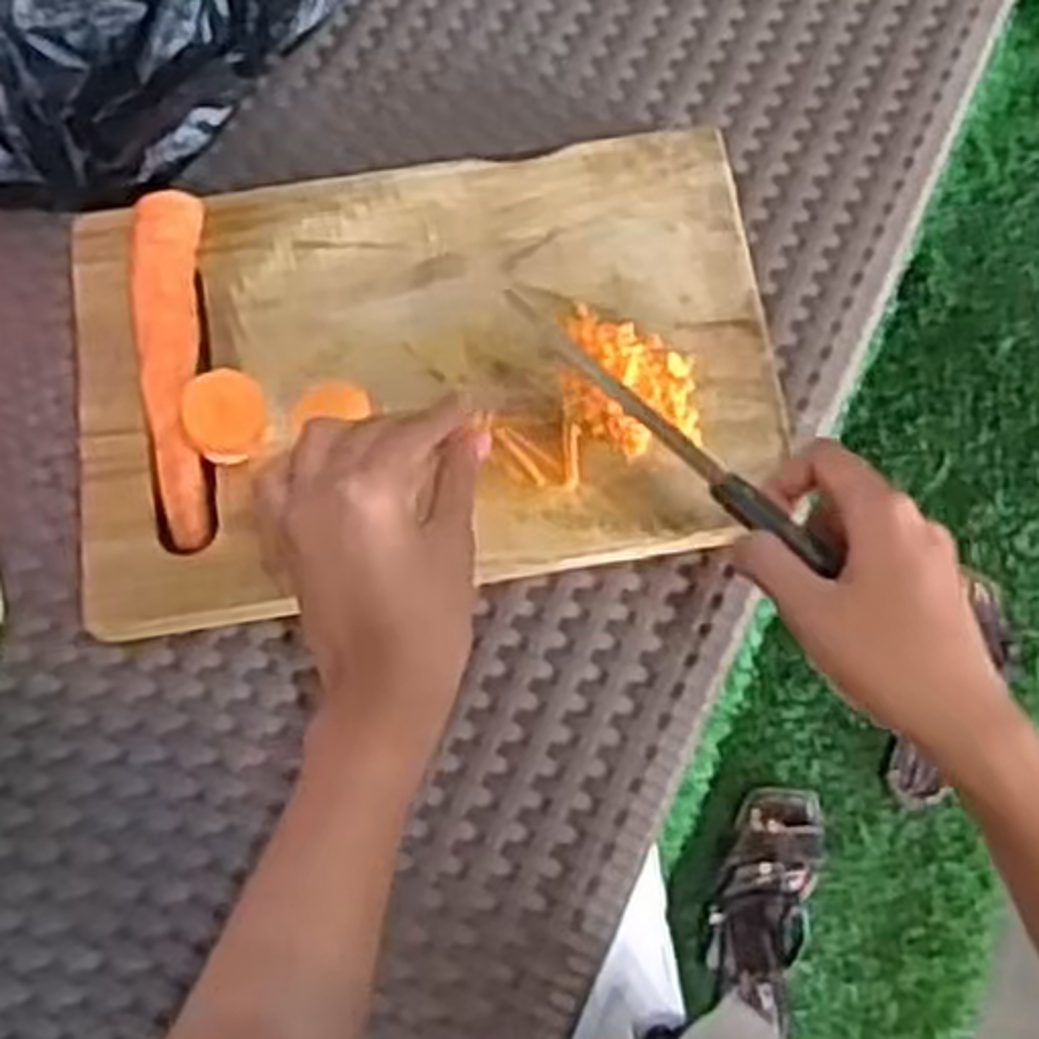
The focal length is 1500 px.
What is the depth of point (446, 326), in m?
0.65
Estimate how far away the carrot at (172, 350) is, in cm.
64.2
